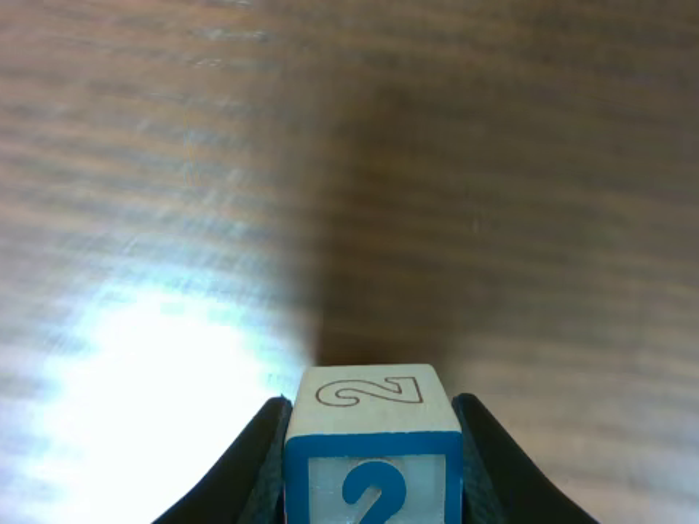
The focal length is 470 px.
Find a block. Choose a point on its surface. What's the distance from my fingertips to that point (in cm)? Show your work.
Where the fingertips would meet: at (364, 433), depth ≈ 9.5 cm
Block: at (372, 457), depth ≈ 7.6 cm
Forward = object depth - fingertip depth = 7.6 - 9.5 = -1.9 cm
Right of the fingertips ≈ 0.1 cm
Down from the fingertips ≈ -0.3 cm
Distance = √(forward² + right² + down²) = √((-1.9)² + 0.1² + (-0.3)²) = 1.9 cm
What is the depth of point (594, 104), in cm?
10.4
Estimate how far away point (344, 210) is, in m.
0.106
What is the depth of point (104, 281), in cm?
10.7
